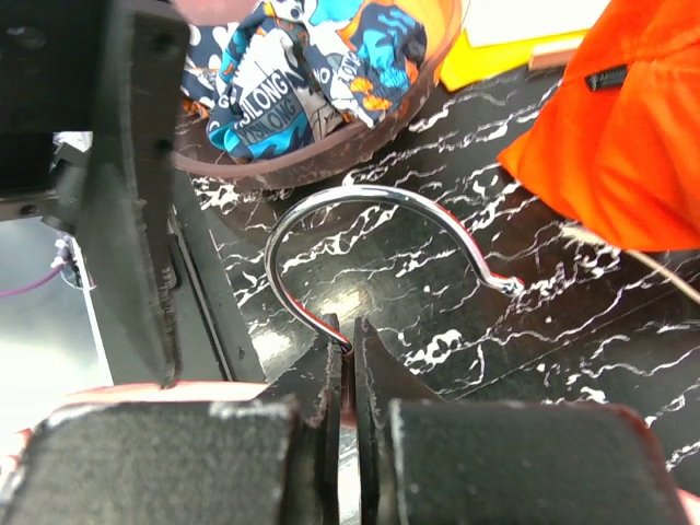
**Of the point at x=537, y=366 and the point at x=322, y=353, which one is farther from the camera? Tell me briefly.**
The point at x=537, y=366, it's more distant.

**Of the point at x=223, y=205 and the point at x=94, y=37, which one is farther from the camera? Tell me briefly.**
The point at x=223, y=205, it's more distant.

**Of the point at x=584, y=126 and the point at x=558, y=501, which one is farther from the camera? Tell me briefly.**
The point at x=584, y=126, it's more distant.

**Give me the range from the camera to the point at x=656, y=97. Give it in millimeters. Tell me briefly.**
About 226 millimetres.

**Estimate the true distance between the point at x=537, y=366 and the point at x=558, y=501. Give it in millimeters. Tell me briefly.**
roughly 433 millimetres

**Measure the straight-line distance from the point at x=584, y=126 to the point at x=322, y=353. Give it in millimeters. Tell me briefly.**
The distance is about 316 millimetres.

